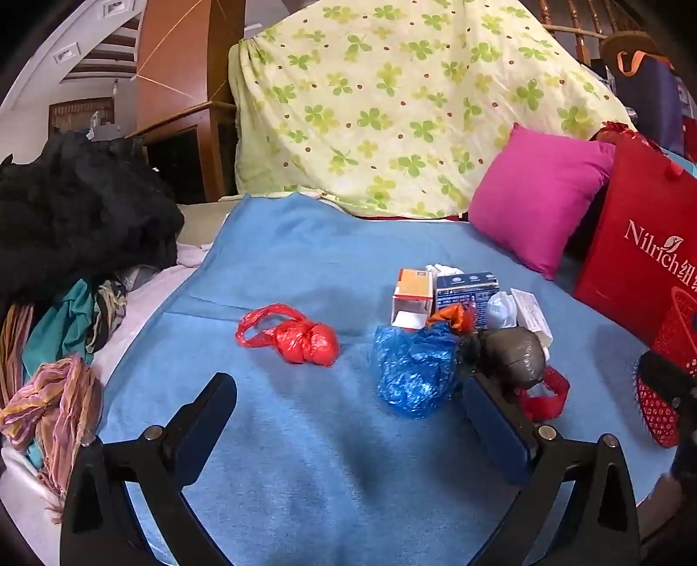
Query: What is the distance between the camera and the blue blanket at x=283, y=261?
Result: About 513 mm
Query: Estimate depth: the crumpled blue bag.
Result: About 207 mm
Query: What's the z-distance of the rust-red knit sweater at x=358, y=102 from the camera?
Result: No rust-red knit sweater visible
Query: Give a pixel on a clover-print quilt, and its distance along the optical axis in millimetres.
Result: x=392, y=109, 806 mm
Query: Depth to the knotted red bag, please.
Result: About 274 mm
